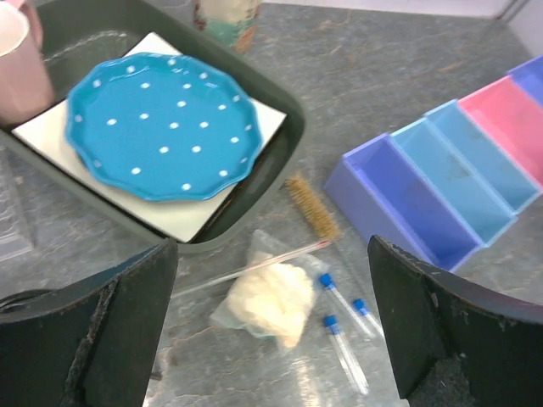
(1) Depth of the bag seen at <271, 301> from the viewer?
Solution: approx. 32.5 cm
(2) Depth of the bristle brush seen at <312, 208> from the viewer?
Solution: approx. 39.8 cm
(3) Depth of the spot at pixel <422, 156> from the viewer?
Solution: approx. 45.7 cm
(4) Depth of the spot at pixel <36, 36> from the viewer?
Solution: approx. 34.9 cm
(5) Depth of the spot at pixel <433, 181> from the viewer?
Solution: approx. 46.0 cm
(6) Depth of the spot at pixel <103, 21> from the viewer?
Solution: approx. 44.2 cm
